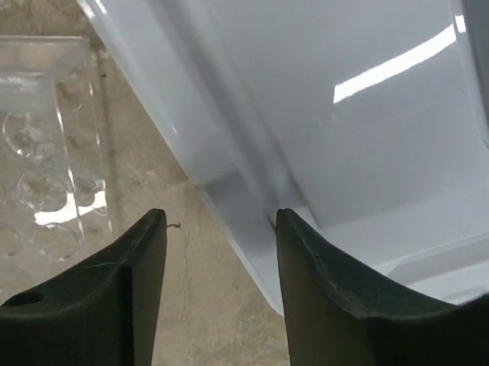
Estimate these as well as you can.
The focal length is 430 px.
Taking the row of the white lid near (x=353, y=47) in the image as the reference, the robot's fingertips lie below it.
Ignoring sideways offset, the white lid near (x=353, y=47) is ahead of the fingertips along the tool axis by 1.9 cm.
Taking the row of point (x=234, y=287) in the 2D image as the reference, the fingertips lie above it.
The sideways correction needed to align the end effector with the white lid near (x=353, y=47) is 3.7 cm right.
